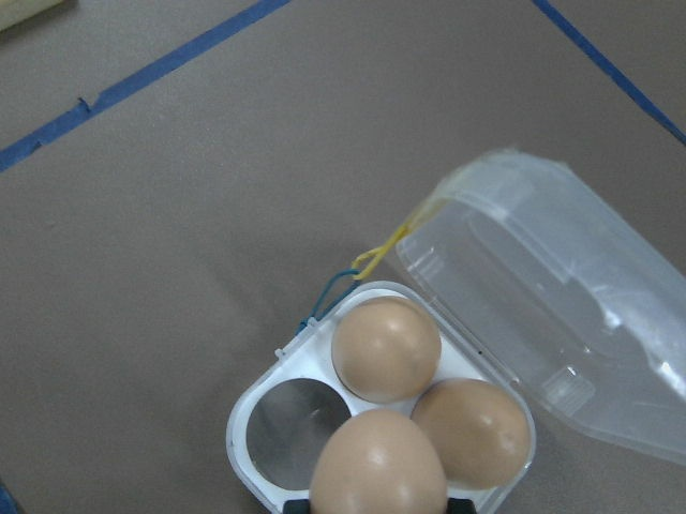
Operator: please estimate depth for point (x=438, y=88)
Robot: About 11.5 inches
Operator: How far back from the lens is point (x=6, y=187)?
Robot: About 9.3 inches
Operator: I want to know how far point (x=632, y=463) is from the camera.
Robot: About 9.8 inches
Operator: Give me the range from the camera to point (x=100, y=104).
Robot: About 10.1 inches
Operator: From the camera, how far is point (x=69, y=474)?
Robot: About 8.2 inches
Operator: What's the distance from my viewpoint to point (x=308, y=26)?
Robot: About 11.4 inches
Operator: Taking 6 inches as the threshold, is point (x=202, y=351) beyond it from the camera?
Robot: Yes
